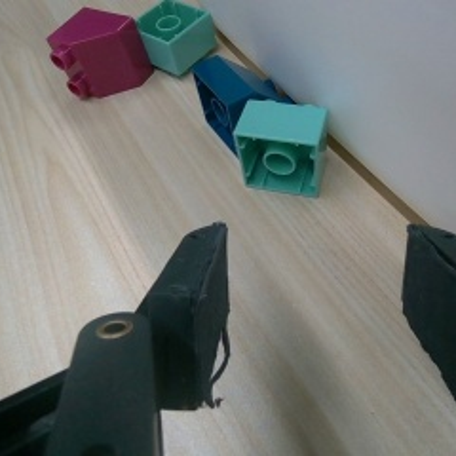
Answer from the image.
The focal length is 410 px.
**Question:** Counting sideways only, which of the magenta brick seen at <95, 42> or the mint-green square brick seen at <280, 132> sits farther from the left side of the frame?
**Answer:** The mint-green square brick

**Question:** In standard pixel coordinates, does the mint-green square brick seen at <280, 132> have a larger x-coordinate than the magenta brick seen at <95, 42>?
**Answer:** Yes

